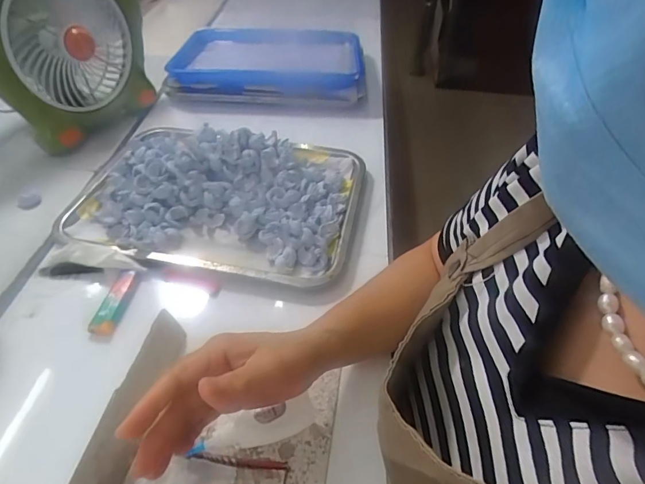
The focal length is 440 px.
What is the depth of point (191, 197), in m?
0.52
